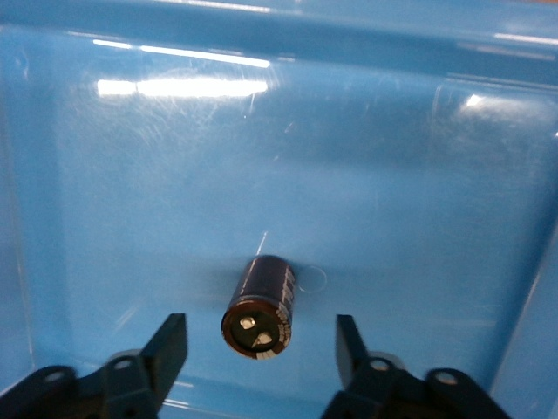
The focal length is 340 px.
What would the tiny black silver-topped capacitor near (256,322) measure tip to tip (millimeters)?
52 mm.

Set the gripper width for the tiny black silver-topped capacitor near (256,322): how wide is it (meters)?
0.028 m.

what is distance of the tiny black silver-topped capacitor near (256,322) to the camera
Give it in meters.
0.144 m.

